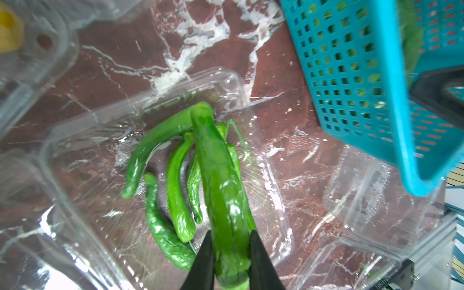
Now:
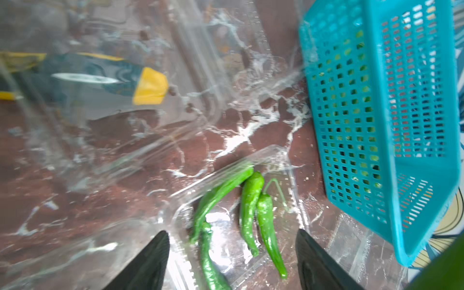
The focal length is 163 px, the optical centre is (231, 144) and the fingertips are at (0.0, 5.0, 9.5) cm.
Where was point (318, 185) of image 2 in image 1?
[307, 115]
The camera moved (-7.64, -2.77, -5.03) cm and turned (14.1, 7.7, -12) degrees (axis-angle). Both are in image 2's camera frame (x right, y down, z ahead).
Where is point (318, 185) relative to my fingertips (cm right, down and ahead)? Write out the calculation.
In image 1: (307, 115)
Lens distortion: small
Without the rotation = (307, 115) rotated by (-14.1, -7.7, 12) degrees = (282, 169)
Parallax in x = 282 - 318 = -36 px
Pixels from centre = 282 - 231 = 51 px
Depth = (focal length × move right - pixels from centre × move ahead) / parallax = (163 × (-7.64) - 51 × (-5.03)) / (-36) = (-1245.32 - (-256.53)) / (-36) = -988.79 / (-36) = 27.5 cm
Right of the camera ≈ 14.6 cm
Down from the camera ≈ 6.5 cm
From the fingertips = (right, down, depth) - fingertips = (14.6, 6.5, 27.5) - (0.0, 5.0, 9.5) = (14.6, 1.5, 18.0) cm
If I closed now, would that point be between the fingertips? no
